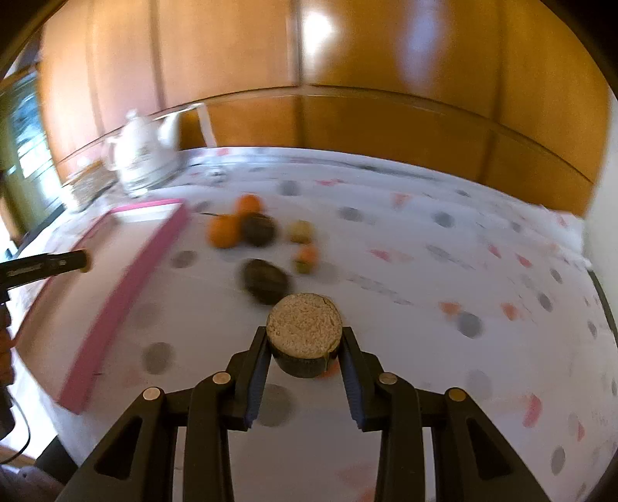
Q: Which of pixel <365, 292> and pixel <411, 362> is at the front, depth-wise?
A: pixel <411, 362>
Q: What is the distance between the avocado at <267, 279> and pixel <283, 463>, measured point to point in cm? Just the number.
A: 14.0
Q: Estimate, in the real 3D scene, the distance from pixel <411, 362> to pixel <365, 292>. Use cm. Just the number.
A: 8.0
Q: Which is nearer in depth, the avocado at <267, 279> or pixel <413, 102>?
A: avocado at <267, 279>
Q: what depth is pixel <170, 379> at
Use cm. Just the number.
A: 15.0
